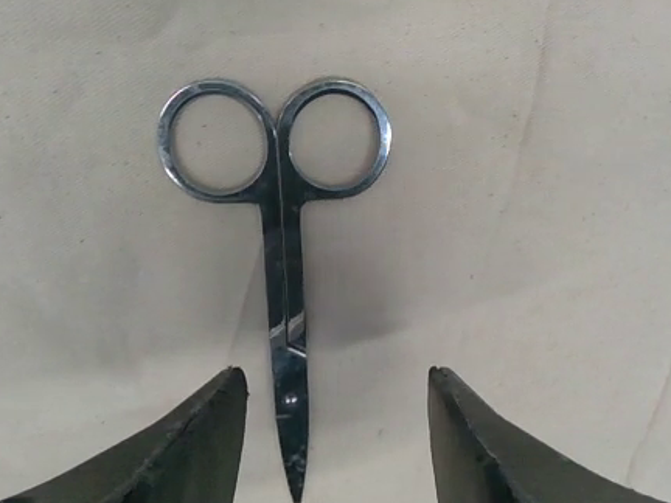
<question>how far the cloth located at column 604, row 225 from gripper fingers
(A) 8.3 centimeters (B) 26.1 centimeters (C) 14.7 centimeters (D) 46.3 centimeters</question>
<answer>(A) 8.3 centimeters</answer>
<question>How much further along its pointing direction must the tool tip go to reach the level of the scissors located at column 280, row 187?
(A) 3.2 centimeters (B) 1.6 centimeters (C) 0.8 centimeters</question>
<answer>(A) 3.2 centimeters</answer>
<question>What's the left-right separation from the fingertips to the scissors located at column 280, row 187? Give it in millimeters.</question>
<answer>14 millimeters to the left.</answer>
